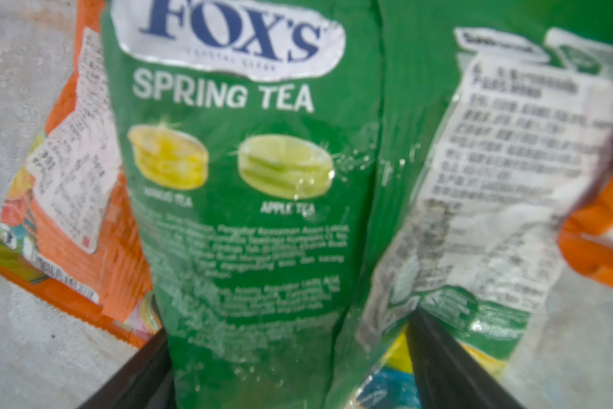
If the orange snack packet at (x=65, y=248) is towed to the right on screen, is it being pulled toward the crinkly green packet at (x=374, y=93)?
Yes.
Printed on a clear overhead transparency and flipped over, which side of the orange snack packet at (x=65, y=248) would the crinkly green packet at (x=374, y=93) show up on, left or right?
Left.
If the camera moved only as far as the orange snack packet at (x=65, y=248) is away, would it still fall short of the crinkly green packet at (x=374, y=93)?
No.
